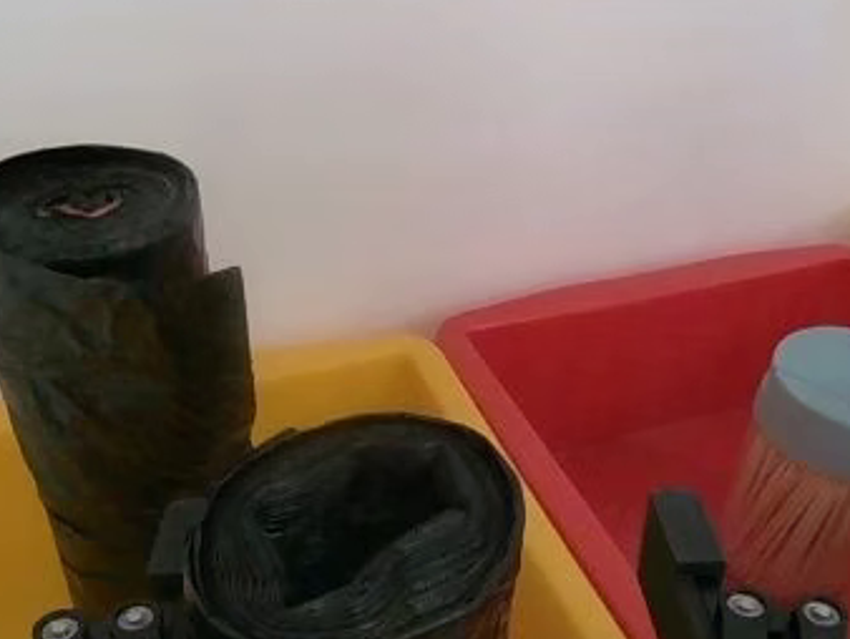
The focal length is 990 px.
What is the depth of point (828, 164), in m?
0.385
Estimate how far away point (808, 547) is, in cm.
31.6
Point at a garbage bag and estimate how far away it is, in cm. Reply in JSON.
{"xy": [111, 330], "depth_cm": 19.0}
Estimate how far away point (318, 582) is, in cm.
15.2
